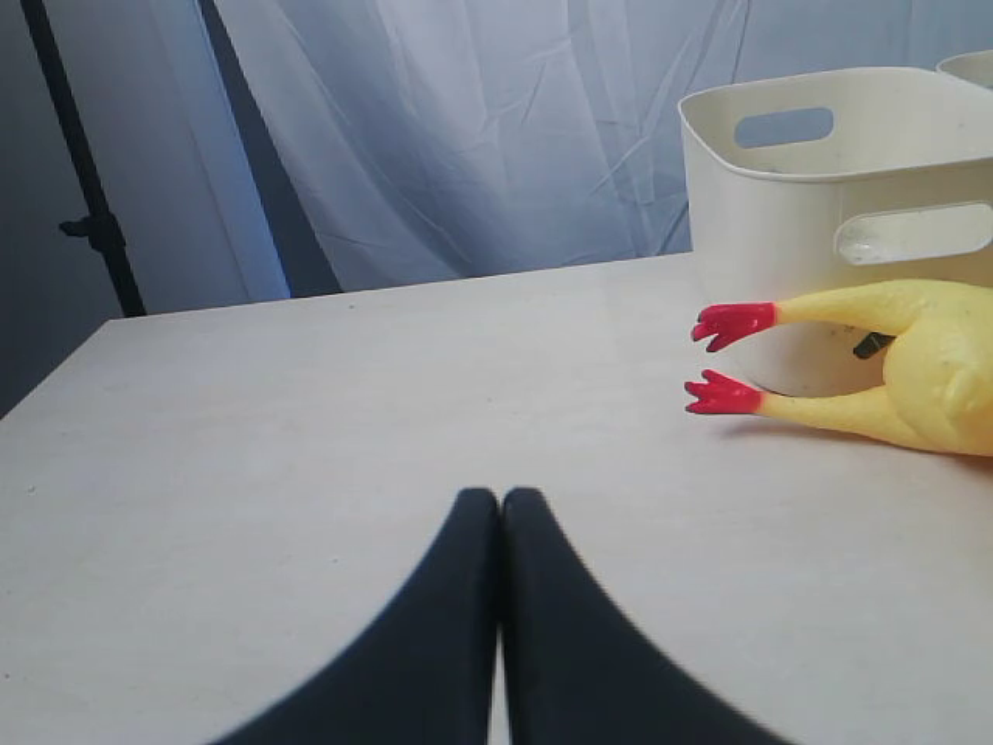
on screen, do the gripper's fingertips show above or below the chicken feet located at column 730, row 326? below
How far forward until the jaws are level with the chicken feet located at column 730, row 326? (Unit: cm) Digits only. 28.7
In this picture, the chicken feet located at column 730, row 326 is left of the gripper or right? right
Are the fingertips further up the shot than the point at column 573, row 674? yes
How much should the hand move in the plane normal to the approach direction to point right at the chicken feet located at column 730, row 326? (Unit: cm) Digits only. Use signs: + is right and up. 12.5, -6.7
